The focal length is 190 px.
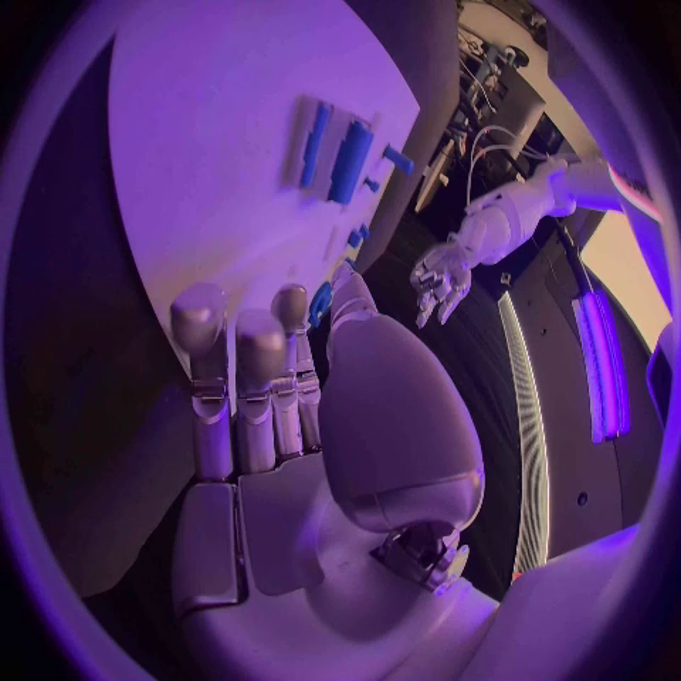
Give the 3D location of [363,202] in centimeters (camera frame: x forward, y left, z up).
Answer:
(26.0, -4.4, 16.7)

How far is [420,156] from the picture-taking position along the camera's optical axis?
1.286 feet

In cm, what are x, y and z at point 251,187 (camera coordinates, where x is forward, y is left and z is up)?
(10.1, 5.3, 7.8)

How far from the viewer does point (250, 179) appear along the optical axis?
0.097 metres

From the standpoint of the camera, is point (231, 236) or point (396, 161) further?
point (396, 161)

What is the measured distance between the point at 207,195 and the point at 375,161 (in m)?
0.213

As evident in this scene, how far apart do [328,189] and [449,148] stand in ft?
5.913

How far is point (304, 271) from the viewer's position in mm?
240

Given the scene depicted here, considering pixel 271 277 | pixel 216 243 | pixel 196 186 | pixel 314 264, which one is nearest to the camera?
pixel 196 186

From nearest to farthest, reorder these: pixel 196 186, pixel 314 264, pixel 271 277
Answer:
pixel 196 186 < pixel 271 277 < pixel 314 264

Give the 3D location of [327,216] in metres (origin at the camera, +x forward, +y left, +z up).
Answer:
(0.205, 0.009, 0.115)

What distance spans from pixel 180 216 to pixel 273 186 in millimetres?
67

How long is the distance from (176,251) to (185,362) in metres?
0.077

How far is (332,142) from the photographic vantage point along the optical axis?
0.114 m

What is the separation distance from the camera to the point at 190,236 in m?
0.084

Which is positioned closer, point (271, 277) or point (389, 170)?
point (271, 277)

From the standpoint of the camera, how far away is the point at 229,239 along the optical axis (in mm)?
111

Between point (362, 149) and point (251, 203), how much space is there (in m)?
0.093

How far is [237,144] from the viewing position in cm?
7.4

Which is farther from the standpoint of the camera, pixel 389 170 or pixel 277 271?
pixel 389 170

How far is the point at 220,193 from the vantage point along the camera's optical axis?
8.5 cm

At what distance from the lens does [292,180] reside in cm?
12.8

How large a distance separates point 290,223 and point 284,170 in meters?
0.046
